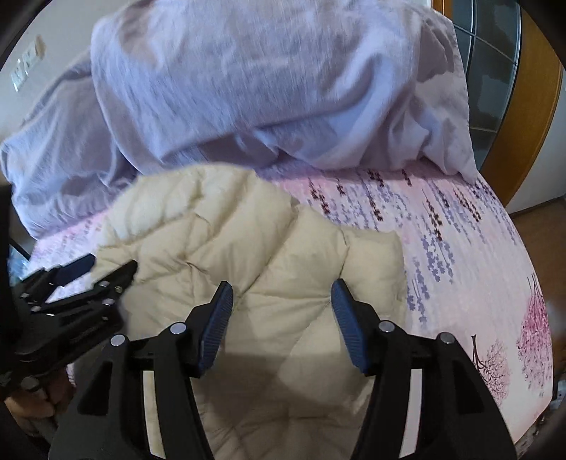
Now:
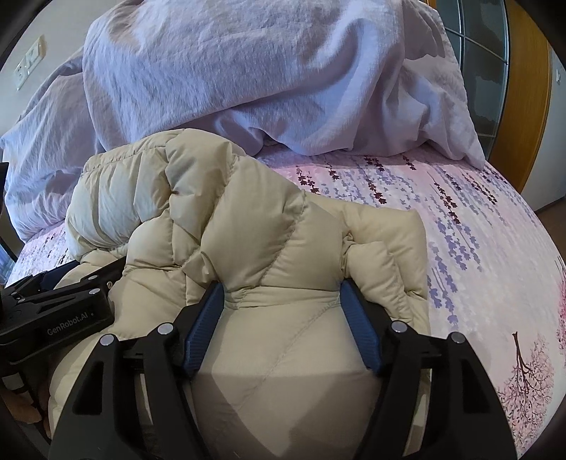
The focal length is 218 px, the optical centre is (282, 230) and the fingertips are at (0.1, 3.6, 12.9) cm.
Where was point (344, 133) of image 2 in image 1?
[352, 155]
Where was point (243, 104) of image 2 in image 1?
[264, 126]
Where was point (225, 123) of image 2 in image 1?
[245, 138]
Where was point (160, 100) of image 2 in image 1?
[184, 118]
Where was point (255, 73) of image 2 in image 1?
[278, 101]
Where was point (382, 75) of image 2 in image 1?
[393, 108]
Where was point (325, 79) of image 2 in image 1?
[340, 106]
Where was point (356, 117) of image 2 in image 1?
[364, 143]
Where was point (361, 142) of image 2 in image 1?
[367, 158]
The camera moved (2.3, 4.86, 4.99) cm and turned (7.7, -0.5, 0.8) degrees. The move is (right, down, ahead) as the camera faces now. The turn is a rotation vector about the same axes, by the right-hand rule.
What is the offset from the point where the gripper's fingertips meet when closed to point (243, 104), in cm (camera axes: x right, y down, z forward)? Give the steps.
Match in image 1: (264, 126)
Lens distortion: too large to triangulate
Depth ≈ 22.6 cm
Right of the camera ≈ -4.7 cm
Down from the camera ≈ -15.1 cm
Offset = (right, down, depth) − fingertips = (-4.7, -15.1, 22.6) − (0.1, 3.6, 12.9) = (-4.8, -18.7, 9.7) cm
Between the fingers? no
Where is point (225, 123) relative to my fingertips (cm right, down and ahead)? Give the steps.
Match in image 1: (245, 138)
Lens distortion: too large to triangulate
Depth ≈ 24.9 cm
Right of the camera ≈ -7.3 cm
Down from the camera ≈ -13.7 cm
Offset = (right, down, depth) − fingertips = (-7.3, -13.7, 24.9) − (0.1, 3.6, 12.9) = (-7.4, -17.3, 12.0) cm
Between the fingers? no
